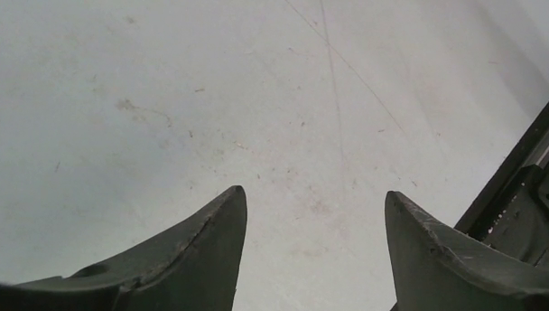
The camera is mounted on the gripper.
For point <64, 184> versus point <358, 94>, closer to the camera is point <64, 184>.
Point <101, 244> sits 0.285 meters from the camera.
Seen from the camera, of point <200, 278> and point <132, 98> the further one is point <132, 98>.
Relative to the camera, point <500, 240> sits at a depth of 0.355 meters.
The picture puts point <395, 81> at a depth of 0.368 meters.
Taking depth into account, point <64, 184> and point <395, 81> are 0.291 meters apart.
